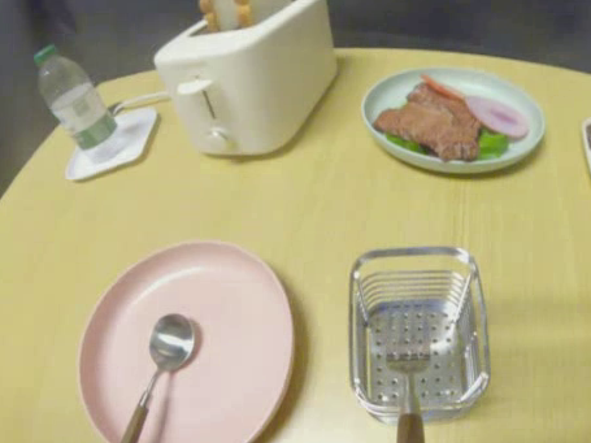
Q: What's the depth of the round pink plate at 231,360 in this frame?
A: 331 mm
Q: What's the depth of the wooden-handled steel spoon at 150,399 in this frame?
A: 310 mm
Q: What's the depth of pixel 351,198 in this frame?
A: 422 mm
Q: What's the depth of pixel 300,302 in this frame?
A: 358 mm
Q: What's the depth of pixel 82,187 in this frame?
A: 559 mm
Q: What's the depth of pixel 237,52 in this frame?
A: 365 mm
Q: From the camera's point of view, is pixel 515,361 or pixel 192,320 farther away?
A: Pixel 192,320
Q: Along the viewing direction, how far away is pixel 376,107?
A: 487 mm
